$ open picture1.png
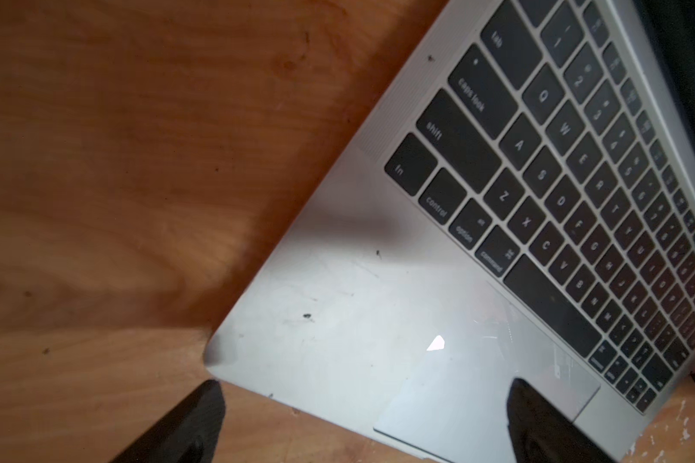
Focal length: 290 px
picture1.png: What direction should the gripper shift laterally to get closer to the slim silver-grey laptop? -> right
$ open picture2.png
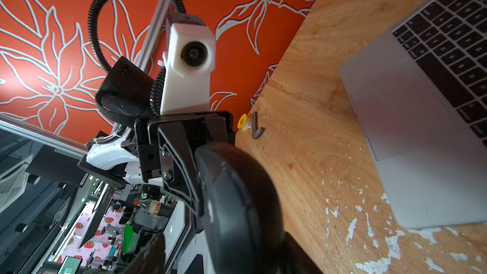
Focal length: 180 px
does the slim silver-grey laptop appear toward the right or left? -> right
